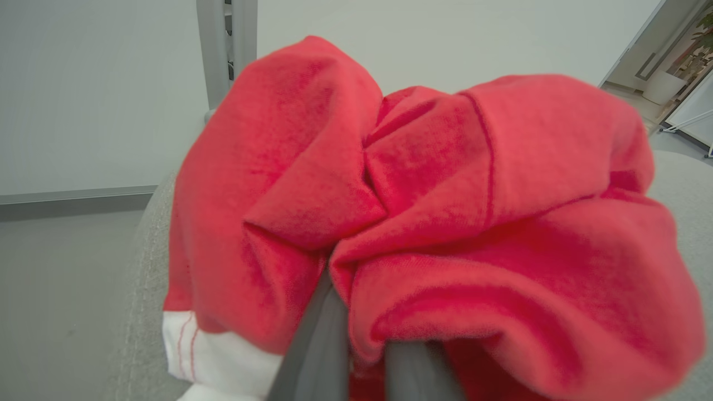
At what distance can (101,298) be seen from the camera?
0.383 meters

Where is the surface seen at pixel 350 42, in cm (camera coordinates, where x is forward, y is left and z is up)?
(44.6, 0.8, 26.0)

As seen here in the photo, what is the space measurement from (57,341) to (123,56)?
1.274 feet

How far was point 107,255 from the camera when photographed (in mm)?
426

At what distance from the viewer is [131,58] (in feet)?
1.178

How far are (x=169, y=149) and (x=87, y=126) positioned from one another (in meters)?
0.112

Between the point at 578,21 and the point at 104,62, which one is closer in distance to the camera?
the point at 104,62

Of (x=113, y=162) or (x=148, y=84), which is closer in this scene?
(x=148, y=84)

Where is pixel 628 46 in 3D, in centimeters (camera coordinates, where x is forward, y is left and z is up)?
(64.5, -68.5, 38.7)

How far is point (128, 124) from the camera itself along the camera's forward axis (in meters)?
0.415

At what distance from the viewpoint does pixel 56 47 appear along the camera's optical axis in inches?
12.57

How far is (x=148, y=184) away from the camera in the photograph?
495 mm

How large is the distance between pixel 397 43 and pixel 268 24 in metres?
0.218

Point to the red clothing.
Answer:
(424, 223)

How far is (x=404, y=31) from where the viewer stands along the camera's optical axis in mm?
460

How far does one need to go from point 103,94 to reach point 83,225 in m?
0.233

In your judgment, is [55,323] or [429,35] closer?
[55,323]

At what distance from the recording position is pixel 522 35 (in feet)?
1.765
